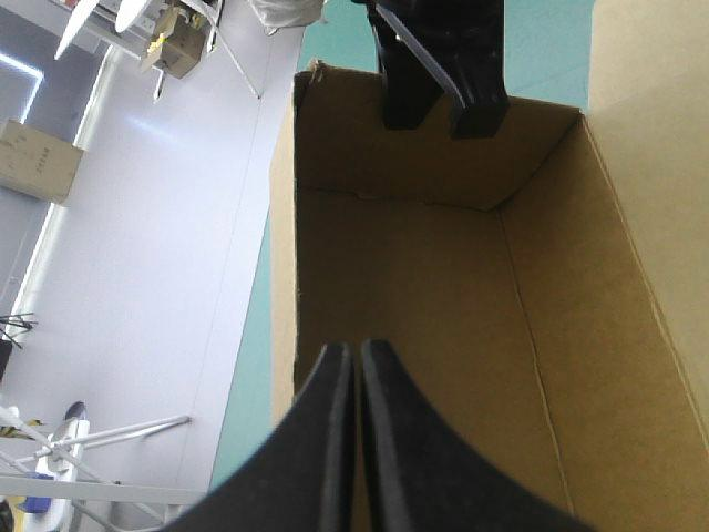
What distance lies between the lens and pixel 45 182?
559.6 centimetres

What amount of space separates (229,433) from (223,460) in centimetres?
3.0

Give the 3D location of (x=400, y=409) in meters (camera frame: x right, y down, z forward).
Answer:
(0.008, 0.027, 0.087)

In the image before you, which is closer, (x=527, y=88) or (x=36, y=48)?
(x=527, y=88)

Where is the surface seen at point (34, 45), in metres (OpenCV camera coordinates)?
(-3.147, -1.927, 5.536)

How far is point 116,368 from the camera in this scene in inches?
134.50

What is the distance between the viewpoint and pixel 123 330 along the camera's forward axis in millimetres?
3508

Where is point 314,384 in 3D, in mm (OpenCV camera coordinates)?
(-6, 26, 96)

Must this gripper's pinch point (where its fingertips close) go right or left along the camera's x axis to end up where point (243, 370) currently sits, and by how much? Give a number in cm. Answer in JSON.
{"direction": "left", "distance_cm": 13.6}

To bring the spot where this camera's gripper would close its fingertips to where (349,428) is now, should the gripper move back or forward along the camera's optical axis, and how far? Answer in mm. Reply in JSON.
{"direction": "back", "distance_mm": 25}

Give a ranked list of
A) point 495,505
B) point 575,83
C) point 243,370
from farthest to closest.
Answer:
point 243,370 > point 575,83 > point 495,505

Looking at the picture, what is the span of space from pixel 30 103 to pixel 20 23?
77.3cm

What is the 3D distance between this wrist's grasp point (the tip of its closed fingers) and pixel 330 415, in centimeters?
3.4

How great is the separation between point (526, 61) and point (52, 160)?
6117 millimetres

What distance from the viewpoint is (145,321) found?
3298mm

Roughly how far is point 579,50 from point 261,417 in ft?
1.593

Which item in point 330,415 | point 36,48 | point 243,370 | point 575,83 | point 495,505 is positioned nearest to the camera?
point 495,505

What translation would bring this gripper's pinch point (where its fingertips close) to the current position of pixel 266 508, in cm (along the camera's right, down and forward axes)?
(-1.1, -0.1, -5.7)

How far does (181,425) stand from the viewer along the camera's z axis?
2645mm

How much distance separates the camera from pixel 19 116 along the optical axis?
550.6 cm

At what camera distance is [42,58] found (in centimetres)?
558.9

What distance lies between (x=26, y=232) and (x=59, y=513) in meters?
3.932

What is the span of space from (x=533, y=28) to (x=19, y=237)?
20.154 ft

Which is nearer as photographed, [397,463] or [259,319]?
[397,463]

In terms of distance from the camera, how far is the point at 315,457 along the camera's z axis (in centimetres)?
7.5

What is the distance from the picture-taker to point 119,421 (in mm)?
3177

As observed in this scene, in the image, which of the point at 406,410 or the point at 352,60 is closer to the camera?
the point at 406,410
